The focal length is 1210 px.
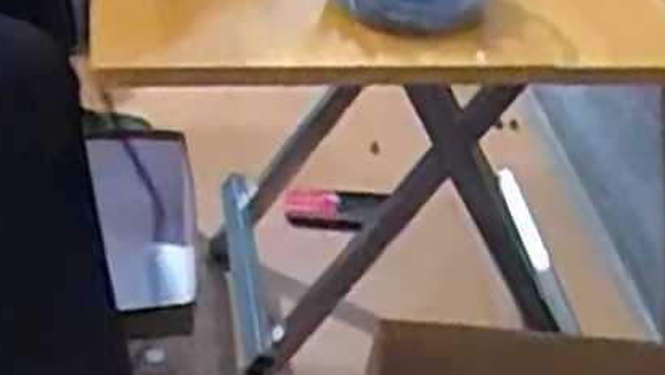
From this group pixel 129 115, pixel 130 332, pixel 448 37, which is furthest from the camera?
pixel 129 115

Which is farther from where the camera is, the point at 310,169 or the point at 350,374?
the point at 310,169

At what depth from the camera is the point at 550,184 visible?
5.094 feet

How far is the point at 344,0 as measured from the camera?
0.843 m

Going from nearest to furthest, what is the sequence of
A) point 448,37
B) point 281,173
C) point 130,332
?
point 448,37, point 130,332, point 281,173

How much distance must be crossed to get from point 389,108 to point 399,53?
0.675m

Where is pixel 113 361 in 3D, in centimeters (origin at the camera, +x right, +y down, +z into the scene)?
(-19.5, 15.4, 110.4)

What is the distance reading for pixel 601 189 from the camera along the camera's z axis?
150.4 cm

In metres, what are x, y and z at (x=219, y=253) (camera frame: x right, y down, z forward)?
(-0.134, 0.078, 1.456)

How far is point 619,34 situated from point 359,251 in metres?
0.377

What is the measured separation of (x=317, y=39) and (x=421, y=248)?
86.3 centimetres

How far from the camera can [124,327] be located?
3.680 ft

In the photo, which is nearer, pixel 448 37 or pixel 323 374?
pixel 448 37

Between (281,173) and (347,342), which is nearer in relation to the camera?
(347,342)

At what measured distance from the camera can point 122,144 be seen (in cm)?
137.1

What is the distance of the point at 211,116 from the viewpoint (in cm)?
161.0

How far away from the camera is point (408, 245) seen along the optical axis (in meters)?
1.707

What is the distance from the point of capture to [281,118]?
1.643m

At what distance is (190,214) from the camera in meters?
1.436

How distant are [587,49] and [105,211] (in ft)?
2.424

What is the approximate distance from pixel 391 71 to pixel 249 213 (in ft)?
2.017

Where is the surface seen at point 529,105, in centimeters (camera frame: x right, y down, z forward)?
(27.6, -11.5, 169.2)

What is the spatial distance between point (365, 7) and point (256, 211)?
1.958 ft
